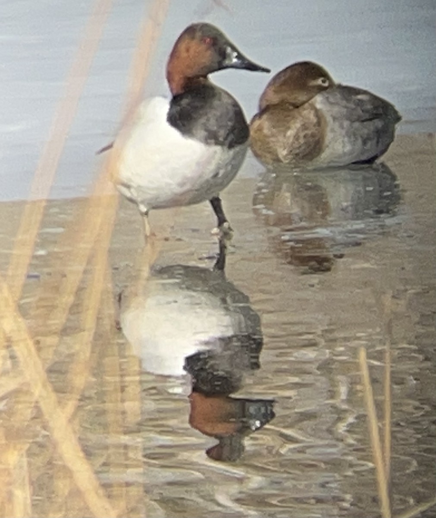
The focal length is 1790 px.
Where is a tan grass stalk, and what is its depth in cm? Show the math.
Location: (387, 384)
Opposite edges: (387, 294), (387, 484)
Apparent size = 484 - 294 = 190 px
Real size ≈ 26.8 cm
Depth = focal length × real size / apparent size = 1790 × 26.8 / 190 = 252.5 cm
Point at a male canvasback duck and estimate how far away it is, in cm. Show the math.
Location: (186, 130)
Opposite edges: (147, 235), (221, 33)
Apparent size = √((221 - 147)² + (235 - 33)²) = 215 px
Real size ≈ 34.7 cm
Depth = focal length × real size / apparent size = 1790 × 34.7 / 215 = 288.9 cm
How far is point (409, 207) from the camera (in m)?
2.993
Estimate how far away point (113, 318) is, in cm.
271.5
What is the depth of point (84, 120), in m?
2.874
